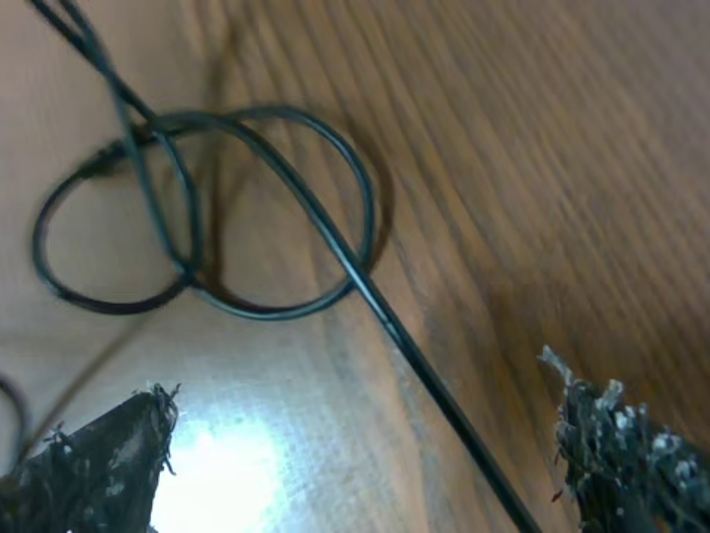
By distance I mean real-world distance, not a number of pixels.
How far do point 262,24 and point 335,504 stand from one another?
199 mm

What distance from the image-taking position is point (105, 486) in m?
0.078

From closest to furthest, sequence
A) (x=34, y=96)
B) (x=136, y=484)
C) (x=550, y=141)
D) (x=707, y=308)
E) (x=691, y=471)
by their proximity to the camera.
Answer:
(x=691, y=471) < (x=136, y=484) < (x=707, y=308) < (x=550, y=141) < (x=34, y=96)

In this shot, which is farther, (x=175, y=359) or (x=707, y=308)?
(x=175, y=359)

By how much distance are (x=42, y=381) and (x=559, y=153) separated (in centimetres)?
22.8

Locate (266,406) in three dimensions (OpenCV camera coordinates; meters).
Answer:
(-0.033, 0.052, 0.179)

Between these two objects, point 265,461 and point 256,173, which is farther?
point 256,173

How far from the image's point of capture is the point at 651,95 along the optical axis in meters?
0.174

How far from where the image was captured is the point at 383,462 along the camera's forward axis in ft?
0.550

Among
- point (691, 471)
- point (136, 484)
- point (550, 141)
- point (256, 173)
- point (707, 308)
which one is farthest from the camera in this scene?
point (256, 173)

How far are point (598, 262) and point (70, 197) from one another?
0.221m

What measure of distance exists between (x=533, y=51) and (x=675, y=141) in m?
0.061

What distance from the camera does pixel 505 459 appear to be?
0.527 ft

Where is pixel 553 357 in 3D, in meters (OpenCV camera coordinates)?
(0.068, 0.031, 0.164)

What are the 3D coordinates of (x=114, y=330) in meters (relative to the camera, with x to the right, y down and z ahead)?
(-0.100, 0.027, 0.198)

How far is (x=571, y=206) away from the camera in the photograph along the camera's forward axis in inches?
6.77

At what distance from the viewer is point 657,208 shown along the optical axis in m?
0.166

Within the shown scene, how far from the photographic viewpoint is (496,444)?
0.162m

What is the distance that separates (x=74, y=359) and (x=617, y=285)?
0.213 m

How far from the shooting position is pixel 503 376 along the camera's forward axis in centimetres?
16.6

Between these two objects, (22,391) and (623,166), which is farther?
(22,391)

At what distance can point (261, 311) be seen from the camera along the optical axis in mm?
186

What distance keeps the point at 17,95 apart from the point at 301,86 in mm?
148
